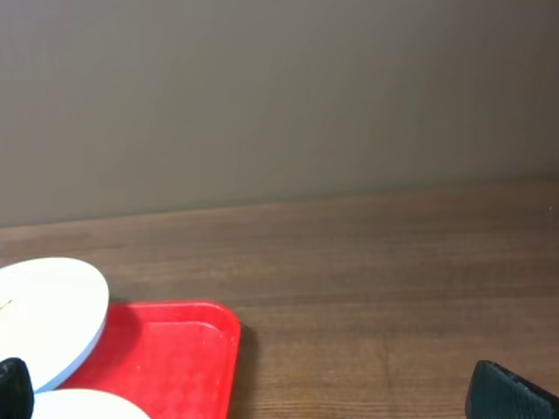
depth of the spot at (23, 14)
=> 52.3 cm.
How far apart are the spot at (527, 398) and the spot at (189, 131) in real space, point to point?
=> 55.3 cm.
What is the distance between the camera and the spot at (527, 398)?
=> 7.8 cm.
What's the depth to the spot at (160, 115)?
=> 58.0 cm.
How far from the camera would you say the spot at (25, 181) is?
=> 61.4 cm.
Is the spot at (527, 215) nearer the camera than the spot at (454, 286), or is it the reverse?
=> The spot at (454, 286).
